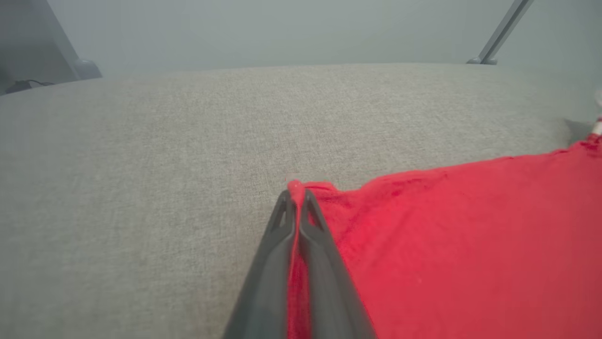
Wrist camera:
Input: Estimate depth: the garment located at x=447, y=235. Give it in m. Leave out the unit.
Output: 0.121
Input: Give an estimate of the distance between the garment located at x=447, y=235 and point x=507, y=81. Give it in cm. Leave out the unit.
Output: 26.4
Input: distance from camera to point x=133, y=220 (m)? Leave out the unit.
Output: 0.119
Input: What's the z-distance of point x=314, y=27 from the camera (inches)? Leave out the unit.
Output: 16.8
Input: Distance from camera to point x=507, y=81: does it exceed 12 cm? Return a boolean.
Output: True
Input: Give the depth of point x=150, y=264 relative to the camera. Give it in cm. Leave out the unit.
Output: 10.7
